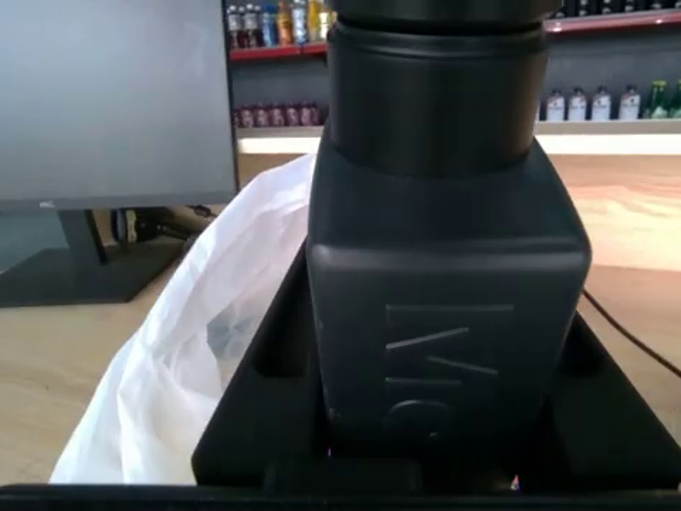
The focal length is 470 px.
Q1. The spot at pixel (291, 366) — depth?
Options: 8.4 cm | 4.7 cm
A1. 8.4 cm

Q2. What's the camera's distance to the spot at pixel (0, 90)?
Options: 16.3 cm | 32.1 cm | 63.2 cm | 124.7 cm
A2. 63.2 cm

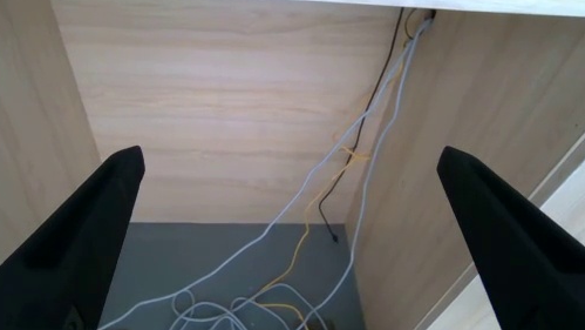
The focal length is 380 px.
Q3. The spot at pixel (292, 287) — depth?
Options: 109.3 cm | 57.4 cm | 208.3 cm | 396.7 cm
A3. 109.3 cm

Q4. What's the camera's distance to the spot at pixel (245, 13)?
Options: 77.0 cm | 38.8 cm
A4. 77.0 cm

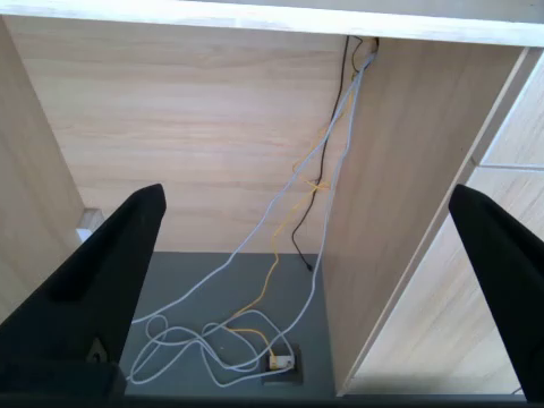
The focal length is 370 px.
Q5. The spot at pixel (415, 232) — depth?
Options: 25.7 cm | 109.3 cm | 53.0 cm | 12.5 cm
A5. 53.0 cm

Q6. What's the camera's distance to the spot at pixel (409, 331)?
Options: 31.5 cm | 64.5 cm
A6. 64.5 cm

